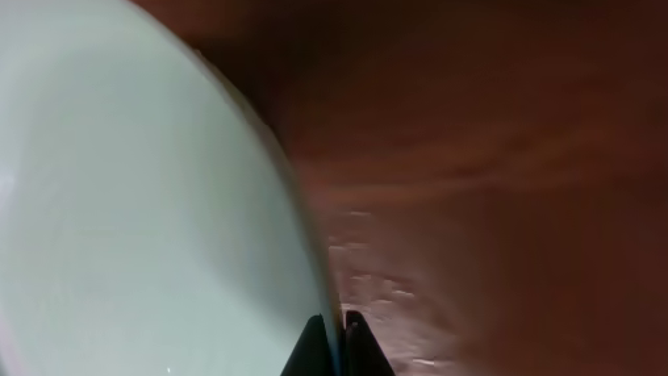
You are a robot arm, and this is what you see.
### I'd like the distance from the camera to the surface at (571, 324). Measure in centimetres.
30.7 cm

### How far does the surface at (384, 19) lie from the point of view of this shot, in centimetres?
33.0 cm

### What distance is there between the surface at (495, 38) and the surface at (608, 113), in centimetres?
9.4 cm

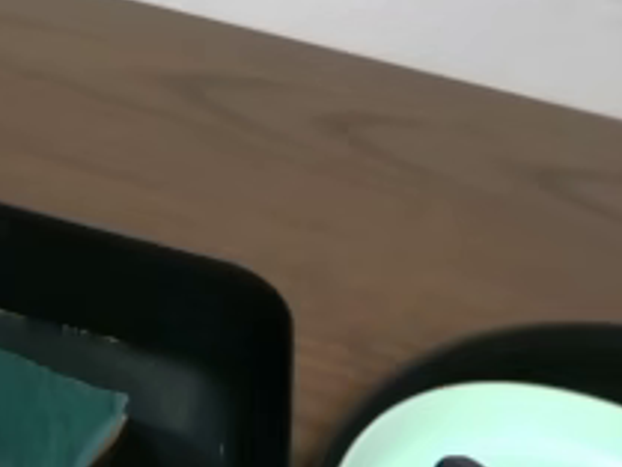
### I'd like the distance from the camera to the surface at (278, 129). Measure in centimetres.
51.0 cm

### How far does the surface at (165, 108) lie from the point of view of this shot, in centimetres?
49.4 cm

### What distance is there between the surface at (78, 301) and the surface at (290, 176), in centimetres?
16.4 cm

